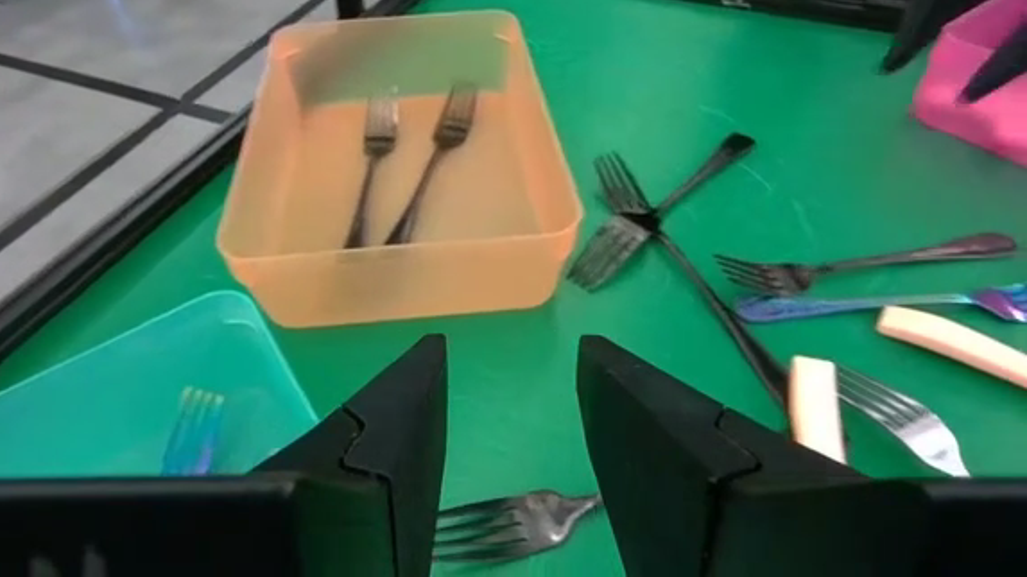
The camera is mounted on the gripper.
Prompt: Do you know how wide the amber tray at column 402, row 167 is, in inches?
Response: 7.6 inches

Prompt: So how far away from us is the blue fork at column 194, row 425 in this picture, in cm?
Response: 28.0 centimetres

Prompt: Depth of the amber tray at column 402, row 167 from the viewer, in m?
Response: 0.427 metres

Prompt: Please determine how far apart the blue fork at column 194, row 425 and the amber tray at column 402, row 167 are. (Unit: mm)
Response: 226 millimetres

